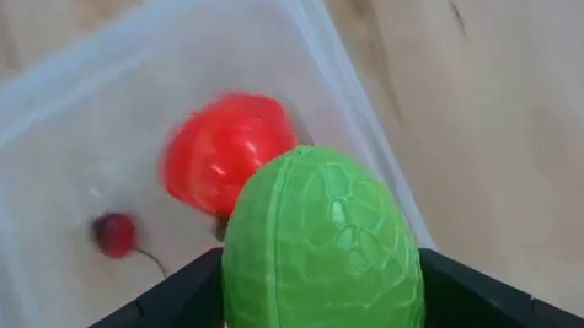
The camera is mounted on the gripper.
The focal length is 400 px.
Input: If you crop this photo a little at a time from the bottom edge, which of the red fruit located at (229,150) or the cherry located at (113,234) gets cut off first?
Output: the cherry
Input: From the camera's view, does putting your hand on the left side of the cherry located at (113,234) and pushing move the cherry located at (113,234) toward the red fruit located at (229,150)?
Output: yes
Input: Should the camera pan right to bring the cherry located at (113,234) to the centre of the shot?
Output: no
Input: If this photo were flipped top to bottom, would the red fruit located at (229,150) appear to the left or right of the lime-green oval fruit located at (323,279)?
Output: left
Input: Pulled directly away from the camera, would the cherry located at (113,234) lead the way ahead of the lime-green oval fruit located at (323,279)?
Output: yes
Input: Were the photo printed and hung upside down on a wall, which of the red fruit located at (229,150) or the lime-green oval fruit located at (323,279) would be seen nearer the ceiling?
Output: the lime-green oval fruit
